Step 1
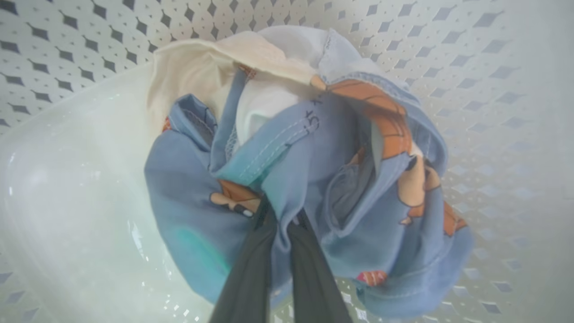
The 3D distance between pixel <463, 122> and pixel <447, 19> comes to 0.093 metres.
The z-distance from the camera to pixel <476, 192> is 0.194 metres.
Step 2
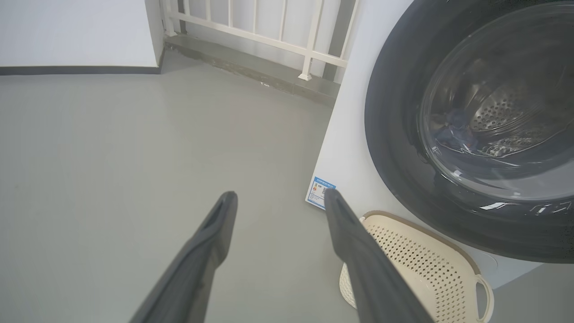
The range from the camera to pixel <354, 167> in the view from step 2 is 0.538 metres.
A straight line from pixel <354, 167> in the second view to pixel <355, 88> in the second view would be 0.192 metres long.
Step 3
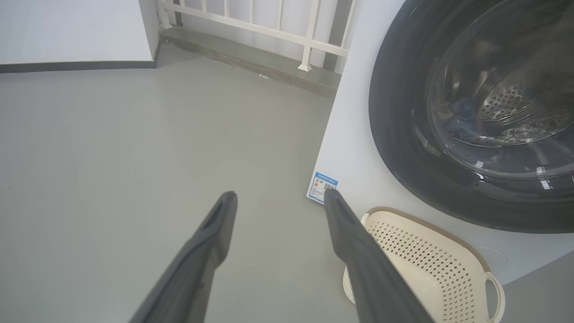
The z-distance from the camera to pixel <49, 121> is 0.771 metres.
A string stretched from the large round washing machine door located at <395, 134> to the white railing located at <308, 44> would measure 0.863 metres.
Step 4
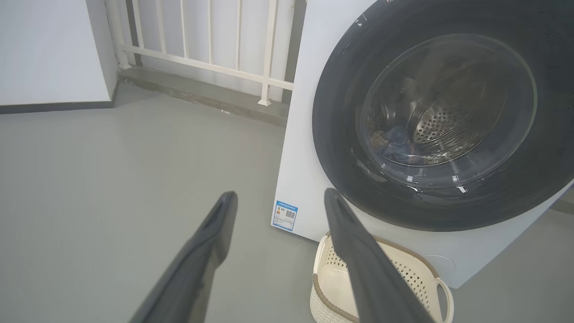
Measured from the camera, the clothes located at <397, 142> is 0.454 metres away.
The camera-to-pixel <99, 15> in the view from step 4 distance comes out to 1.070 metres.
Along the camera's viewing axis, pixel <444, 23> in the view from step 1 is 0.185 metres out.
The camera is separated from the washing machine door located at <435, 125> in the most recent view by 0.420 metres.
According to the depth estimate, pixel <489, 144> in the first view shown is 0.195 metres from the camera.
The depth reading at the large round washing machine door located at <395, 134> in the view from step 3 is 0.407 metres.
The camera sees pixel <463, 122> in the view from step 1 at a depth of 0.194 metres.
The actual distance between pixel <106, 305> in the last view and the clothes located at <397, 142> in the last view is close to 0.691 metres.
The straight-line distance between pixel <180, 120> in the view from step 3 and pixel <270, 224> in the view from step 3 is 0.590 metres.
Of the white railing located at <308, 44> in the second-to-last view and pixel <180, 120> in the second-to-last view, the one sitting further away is the white railing located at <308, 44> in the second-to-last view.
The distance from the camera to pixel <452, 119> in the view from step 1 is 0.193 metres.
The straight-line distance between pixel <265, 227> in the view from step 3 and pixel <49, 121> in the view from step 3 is 0.909 metres.
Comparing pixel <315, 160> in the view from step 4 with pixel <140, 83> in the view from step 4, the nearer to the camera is pixel <315, 160> in the view from step 4.
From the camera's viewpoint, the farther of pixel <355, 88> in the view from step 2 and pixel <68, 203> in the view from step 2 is pixel <68, 203> in the view from step 2.
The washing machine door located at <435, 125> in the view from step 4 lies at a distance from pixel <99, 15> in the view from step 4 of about 1.564 metres.
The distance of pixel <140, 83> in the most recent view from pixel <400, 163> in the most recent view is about 1.603 metres.
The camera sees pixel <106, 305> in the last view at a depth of 0.430 metres.
